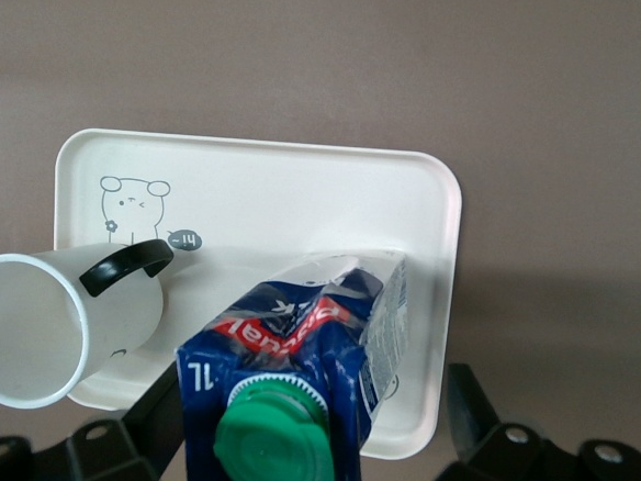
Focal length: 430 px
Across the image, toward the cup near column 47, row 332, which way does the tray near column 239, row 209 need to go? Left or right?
left
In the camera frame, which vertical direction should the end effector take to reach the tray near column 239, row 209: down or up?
up
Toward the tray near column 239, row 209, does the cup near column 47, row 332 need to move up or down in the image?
up
